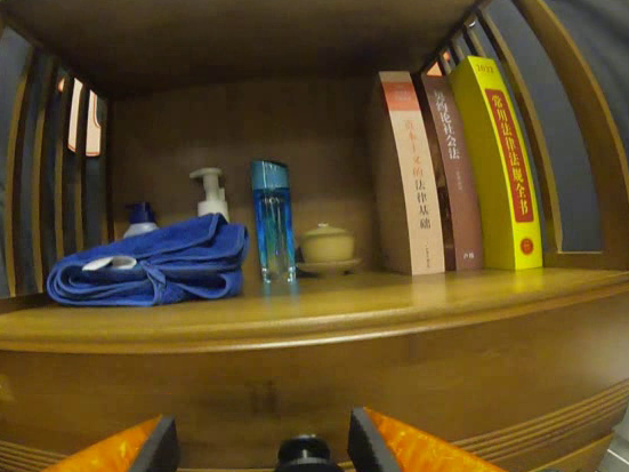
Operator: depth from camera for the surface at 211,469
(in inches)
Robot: 6.7
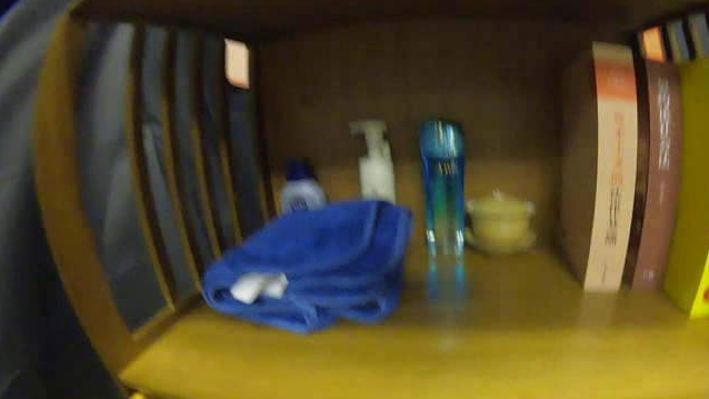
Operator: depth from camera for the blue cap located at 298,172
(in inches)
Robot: 19.8
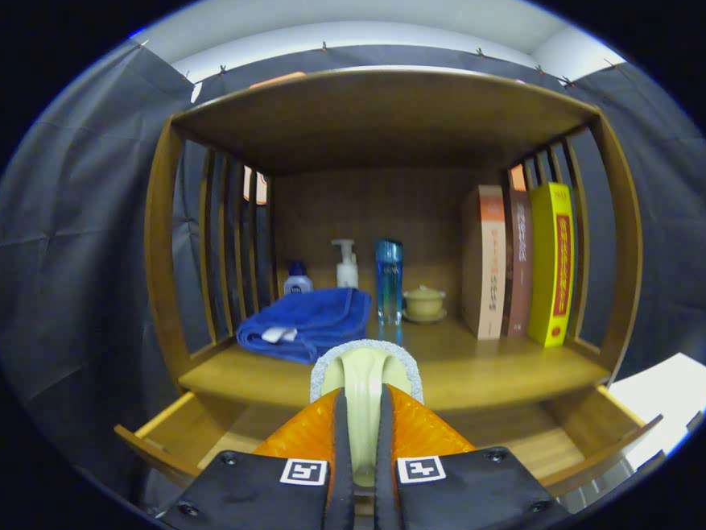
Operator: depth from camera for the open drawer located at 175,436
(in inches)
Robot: 7.5
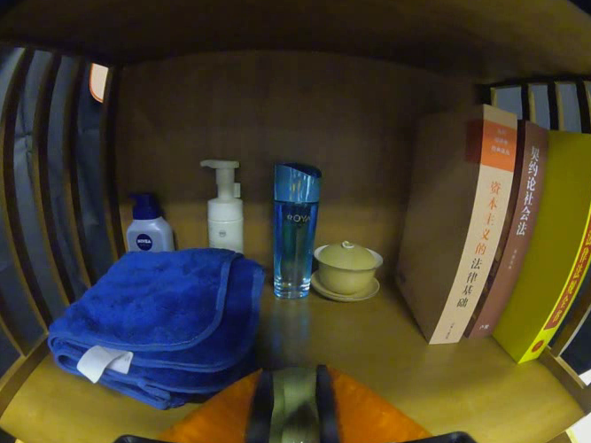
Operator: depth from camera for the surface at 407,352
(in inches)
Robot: 9.9
